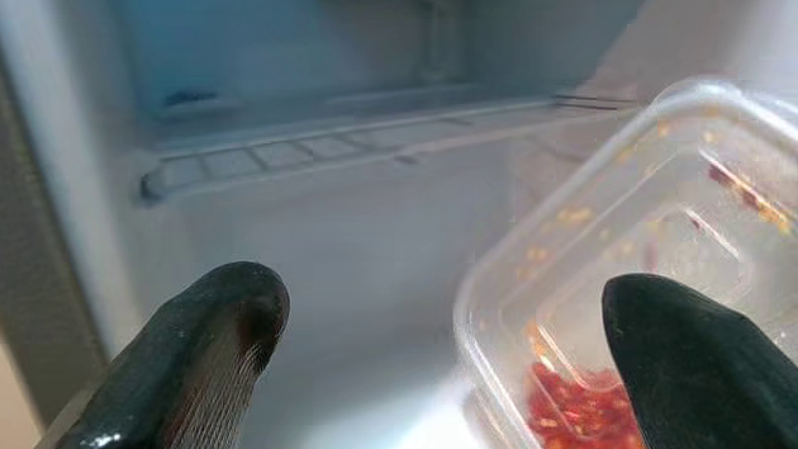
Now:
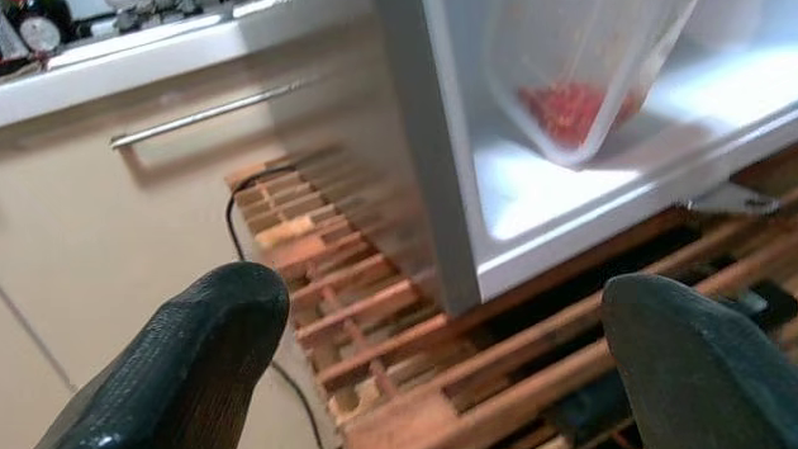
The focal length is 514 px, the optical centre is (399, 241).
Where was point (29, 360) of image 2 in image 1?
out of view
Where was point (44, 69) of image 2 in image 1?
out of view
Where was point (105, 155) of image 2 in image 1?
out of view
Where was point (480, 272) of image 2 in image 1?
out of view
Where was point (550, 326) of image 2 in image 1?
out of view
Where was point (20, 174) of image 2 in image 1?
out of view
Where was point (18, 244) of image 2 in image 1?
out of view
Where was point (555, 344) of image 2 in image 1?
out of view
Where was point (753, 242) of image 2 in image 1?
out of view
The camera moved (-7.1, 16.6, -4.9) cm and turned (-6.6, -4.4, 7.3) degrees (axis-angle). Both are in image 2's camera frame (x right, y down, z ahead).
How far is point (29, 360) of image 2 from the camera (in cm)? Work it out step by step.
Match in image 1: out of view, so can't triangulate
Depth ≈ 64.2 cm
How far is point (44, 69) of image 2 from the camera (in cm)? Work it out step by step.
Match in image 1: out of view, so can't triangulate
Depth ≈ 55.4 cm
